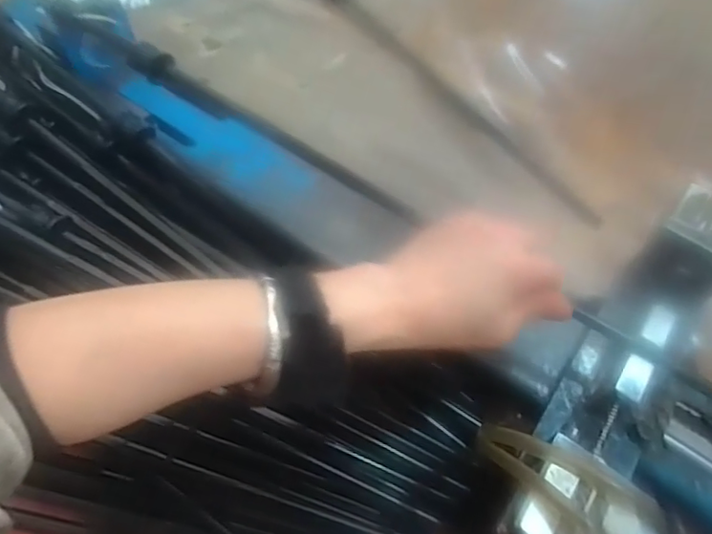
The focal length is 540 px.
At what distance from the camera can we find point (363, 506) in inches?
16.21

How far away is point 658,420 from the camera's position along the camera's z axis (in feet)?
1.204

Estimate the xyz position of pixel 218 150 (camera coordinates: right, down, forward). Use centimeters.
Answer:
(-12.2, -10.5, 47.9)

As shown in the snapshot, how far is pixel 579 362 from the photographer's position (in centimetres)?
37.8

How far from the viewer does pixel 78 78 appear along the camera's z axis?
48.3 centimetres

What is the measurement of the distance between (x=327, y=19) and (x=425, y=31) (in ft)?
0.441

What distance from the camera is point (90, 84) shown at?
47.9 centimetres

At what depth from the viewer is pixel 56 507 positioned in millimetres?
379

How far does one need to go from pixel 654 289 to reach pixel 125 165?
42.8 centimetres

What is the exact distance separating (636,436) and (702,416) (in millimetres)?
66

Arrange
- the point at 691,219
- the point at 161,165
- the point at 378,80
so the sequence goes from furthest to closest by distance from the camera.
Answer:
the point at 378,80, the point at 161,165, the point at 691,219

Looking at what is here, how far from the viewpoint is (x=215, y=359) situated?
265 mm

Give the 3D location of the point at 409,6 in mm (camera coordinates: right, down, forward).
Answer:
(76, -370, 727)

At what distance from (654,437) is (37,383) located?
0.355 metres

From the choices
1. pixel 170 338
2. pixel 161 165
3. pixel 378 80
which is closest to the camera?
pixel 170 338

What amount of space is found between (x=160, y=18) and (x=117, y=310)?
555mm

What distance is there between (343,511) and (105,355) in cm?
24.0

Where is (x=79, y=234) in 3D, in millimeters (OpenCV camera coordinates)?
(-210, -27, 423)

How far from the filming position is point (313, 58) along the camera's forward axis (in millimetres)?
671

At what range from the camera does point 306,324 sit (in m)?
0.272

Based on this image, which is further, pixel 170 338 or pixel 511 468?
pixel 511 468

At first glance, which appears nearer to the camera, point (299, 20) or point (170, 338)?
point (170, 338)
